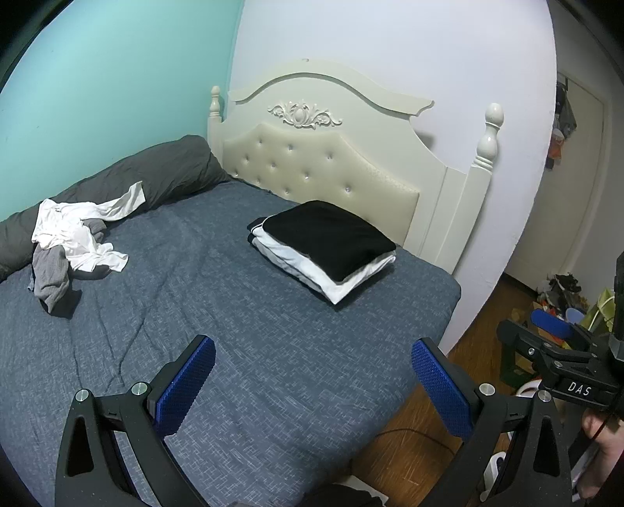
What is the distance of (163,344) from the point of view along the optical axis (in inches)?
16.96

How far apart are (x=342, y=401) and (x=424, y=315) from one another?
1.020ft

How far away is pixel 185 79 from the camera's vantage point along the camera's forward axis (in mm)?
907

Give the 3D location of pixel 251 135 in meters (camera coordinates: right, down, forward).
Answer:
(-0.292, -0.627, 1.015)

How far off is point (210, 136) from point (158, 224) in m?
0.753

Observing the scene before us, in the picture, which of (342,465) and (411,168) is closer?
(342,465)

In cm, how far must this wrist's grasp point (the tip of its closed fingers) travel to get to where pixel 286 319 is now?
41.2

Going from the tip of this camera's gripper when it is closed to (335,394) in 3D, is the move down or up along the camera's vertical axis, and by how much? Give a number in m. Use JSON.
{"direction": "down", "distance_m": 0.195}

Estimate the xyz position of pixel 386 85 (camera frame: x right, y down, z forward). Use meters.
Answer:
(0.265, -0.638, 0.651)

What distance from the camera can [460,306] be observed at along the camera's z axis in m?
0.813

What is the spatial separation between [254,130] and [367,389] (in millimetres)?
1124

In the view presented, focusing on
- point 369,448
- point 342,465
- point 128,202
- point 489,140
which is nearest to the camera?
point 342,465

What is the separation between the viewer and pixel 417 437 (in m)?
0.679

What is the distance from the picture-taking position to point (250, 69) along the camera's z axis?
990 millimetres

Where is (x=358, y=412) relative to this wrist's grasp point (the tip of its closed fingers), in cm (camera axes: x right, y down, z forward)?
(8.1, 22.1, 22.4)

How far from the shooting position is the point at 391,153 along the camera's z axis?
0.690 m

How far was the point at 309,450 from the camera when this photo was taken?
0.959ft

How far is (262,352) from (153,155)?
104.7 cm

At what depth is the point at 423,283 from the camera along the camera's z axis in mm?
640

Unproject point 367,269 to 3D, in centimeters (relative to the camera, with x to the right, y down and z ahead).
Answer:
(13.4, 1.1, 57.3)

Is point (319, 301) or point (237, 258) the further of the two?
point (237, 258)

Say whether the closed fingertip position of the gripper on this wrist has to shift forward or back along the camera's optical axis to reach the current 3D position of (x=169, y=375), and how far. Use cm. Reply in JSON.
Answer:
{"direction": "back", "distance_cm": 5.7}

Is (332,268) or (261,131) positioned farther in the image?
(261,131)

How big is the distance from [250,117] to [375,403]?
4.017 feet

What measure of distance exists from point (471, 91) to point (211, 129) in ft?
4.491

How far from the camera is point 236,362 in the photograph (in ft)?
1.392

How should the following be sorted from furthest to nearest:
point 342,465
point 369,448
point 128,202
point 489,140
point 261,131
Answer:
point 261,131 → point 128,202 → point 369,448 → point 489,140 → point 342,465
